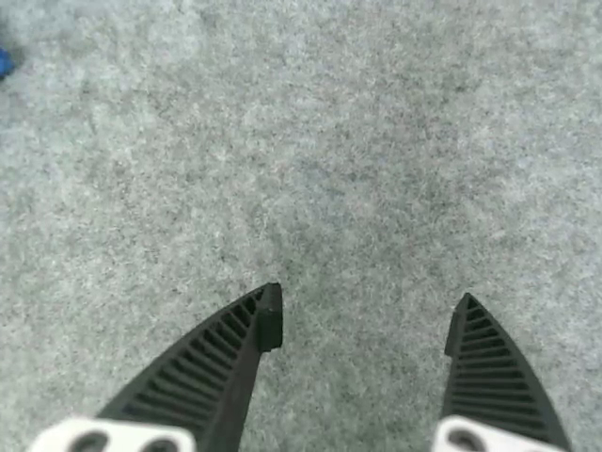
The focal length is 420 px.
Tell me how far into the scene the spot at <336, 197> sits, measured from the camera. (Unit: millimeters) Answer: I'd estimate 157 millimeters.
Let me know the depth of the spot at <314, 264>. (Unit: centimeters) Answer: The spot at <314, 264> sits about 15.3 centimeters away.
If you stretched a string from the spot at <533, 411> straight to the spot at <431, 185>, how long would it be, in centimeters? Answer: Somewhere around 9.7 centimeters.
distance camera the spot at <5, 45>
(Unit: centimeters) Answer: The depth is 16.4 centimeters.
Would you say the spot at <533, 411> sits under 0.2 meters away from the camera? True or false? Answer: True.
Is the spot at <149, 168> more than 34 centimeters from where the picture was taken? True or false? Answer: False.
